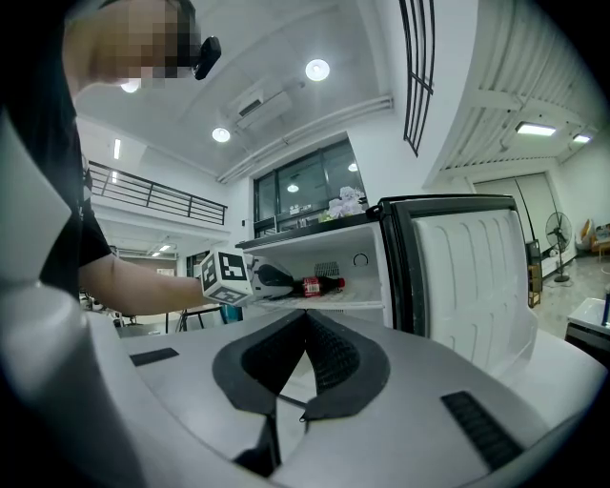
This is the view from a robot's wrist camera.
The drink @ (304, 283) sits 43 cm from the camera.
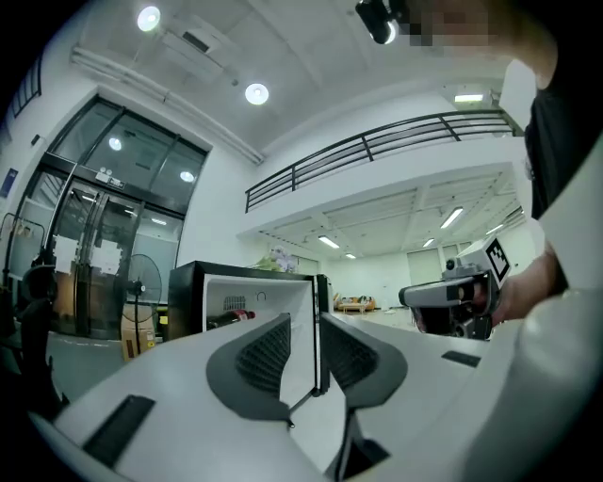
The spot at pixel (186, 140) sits 253 cm from the camera.
